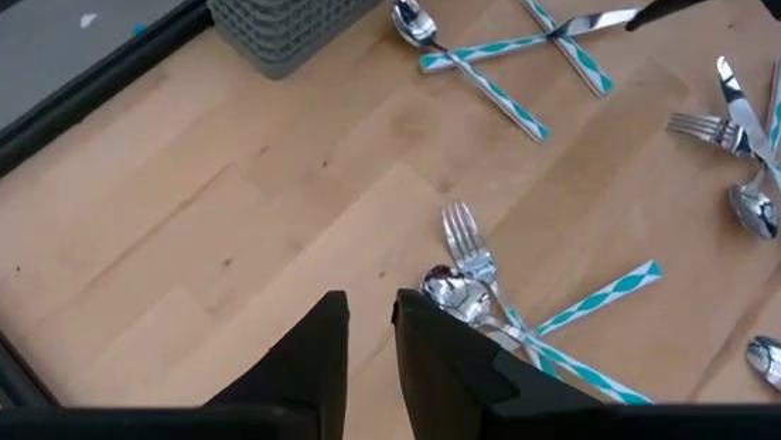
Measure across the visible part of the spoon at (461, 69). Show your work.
Real span ~ 17.2 cm
Opposite edges: (393, 3), (535, 141)
Apparent span = sqrt((535 - 393)**2 + (141 - 3)**2) = 198 px
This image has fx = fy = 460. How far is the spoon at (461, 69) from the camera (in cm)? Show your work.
Distance = focal length * real span / apparent span = 460 * 17.2 / 198 = 40.0 cm
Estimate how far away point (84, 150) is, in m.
0.367
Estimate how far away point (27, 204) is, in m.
0.351
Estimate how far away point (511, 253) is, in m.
0.362
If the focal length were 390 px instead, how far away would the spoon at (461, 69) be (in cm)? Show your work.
Distance = focal length * real span / apparent span = 390 * 17.2 / 198 = 33.9 cm
